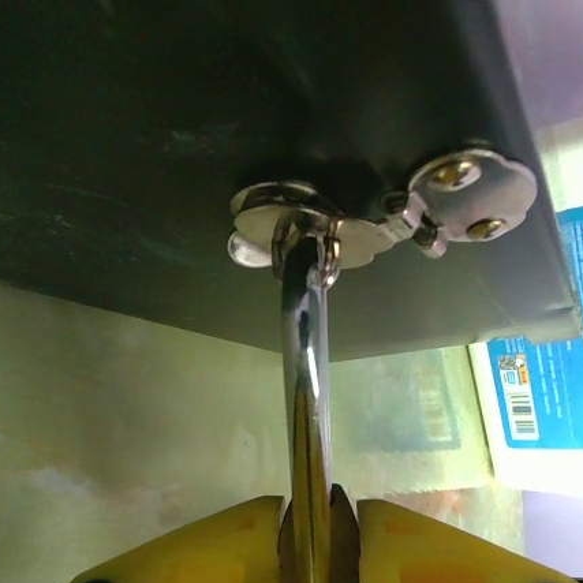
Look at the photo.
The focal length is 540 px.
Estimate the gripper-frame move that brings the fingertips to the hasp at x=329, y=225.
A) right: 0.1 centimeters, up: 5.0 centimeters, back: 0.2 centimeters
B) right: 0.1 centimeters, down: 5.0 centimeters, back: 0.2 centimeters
A
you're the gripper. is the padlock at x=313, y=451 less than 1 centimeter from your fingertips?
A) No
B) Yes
A
